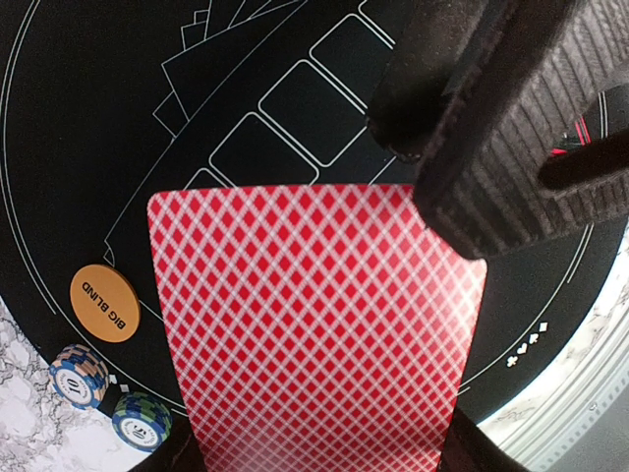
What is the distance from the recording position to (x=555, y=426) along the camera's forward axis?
233mm

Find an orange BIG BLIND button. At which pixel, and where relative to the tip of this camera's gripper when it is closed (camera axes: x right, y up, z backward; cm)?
(103, 303), offset (-12.5, 1.8, -6.7)

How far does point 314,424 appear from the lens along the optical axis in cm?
6.7

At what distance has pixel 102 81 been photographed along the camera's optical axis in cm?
13.4

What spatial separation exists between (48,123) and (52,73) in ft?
0.097

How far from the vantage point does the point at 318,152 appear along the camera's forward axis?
0.154m

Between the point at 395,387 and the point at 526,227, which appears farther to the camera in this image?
the point at 395,387

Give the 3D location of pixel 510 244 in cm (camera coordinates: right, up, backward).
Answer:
(2.6, 0.0, -4.0)

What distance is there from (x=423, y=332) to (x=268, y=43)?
0.470ft

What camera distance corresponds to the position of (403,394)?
0.066m

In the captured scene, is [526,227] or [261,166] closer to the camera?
[526,227]

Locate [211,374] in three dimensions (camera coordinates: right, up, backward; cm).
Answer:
(-2.3, -2.7, -6.3)

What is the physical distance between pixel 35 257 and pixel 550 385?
39.0 centimetres

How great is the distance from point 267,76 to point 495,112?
13.8cm

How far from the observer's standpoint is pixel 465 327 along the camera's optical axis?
0.064m

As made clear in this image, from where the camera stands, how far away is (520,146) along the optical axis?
3.0 cm

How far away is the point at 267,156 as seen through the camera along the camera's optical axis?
152 millimetres

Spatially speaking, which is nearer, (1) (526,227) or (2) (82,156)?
(1) (526,227)
